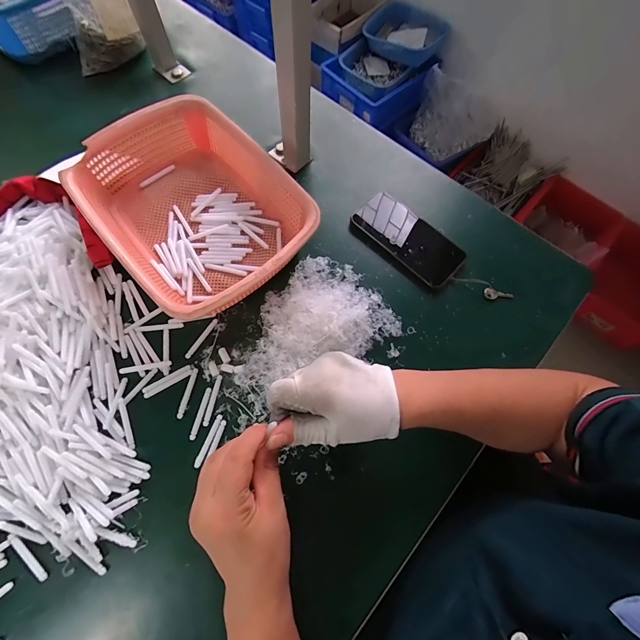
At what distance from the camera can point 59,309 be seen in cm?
38.3

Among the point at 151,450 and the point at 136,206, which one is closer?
the point at 151,450

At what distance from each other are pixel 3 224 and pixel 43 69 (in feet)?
1.220

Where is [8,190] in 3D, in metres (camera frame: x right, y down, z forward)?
(-0.421, -0.175, 0.426)

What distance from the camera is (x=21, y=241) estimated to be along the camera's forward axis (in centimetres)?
40.1

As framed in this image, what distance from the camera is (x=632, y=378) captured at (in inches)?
48.47

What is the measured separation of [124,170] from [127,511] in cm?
43.5

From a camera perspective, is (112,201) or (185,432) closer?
(185,432)

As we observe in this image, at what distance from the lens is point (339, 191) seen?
1.562 feet

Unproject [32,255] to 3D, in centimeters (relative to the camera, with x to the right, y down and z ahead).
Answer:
(-36.0, -8.0, 39.4)

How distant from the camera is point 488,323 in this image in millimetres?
414

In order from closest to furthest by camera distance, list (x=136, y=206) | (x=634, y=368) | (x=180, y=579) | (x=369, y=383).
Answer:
(x=369, y=383) → (x=180, y=579) → (x=136, y=206) → (x=634, y=368)

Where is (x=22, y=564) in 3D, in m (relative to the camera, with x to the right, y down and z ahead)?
(-0.292, 0.240, 0.309)

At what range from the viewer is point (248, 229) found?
1.437 ft

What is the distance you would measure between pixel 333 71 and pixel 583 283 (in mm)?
1170

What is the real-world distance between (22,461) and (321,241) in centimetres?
42.7

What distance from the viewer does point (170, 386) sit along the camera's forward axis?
374 millimetres

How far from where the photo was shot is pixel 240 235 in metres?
0.440

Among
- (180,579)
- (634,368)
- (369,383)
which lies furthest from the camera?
(634,368)

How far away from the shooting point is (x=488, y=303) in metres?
0.422

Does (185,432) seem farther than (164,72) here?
No

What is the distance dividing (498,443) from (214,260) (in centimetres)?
40.4

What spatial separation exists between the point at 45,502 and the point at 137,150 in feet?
1.462
